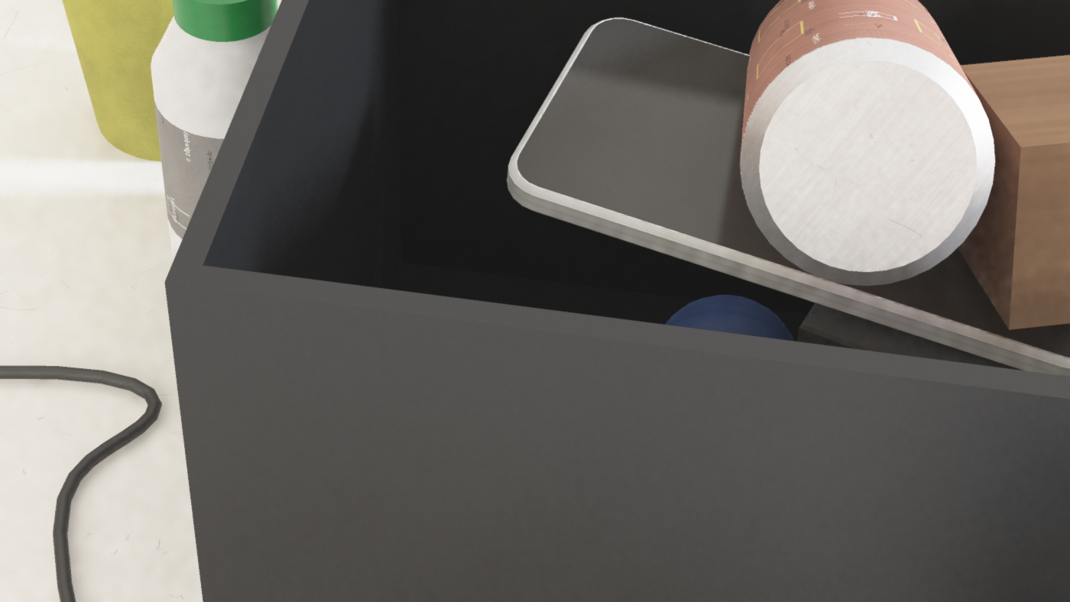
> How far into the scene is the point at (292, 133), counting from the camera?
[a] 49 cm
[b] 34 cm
a
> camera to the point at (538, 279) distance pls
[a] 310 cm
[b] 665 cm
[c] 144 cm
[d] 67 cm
d
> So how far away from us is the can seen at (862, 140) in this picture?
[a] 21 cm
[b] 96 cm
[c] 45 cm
c
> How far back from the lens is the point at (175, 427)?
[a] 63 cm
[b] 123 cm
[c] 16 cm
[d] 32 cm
a
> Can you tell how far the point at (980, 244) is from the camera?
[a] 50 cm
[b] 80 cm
a
